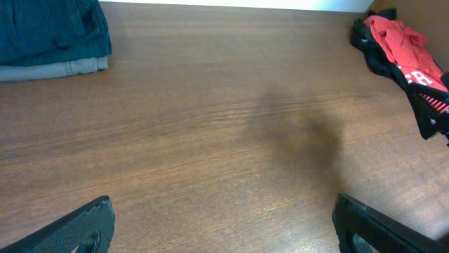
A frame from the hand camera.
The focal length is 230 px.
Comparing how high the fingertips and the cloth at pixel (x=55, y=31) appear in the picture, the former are lower.
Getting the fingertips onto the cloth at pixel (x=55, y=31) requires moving 28.6cm to the left, 4.8cm up and 34.0cm forward.
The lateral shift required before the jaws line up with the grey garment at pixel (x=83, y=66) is 25.3cm to the left.
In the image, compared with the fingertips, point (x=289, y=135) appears higher.
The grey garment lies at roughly 40.3cm from the camera.
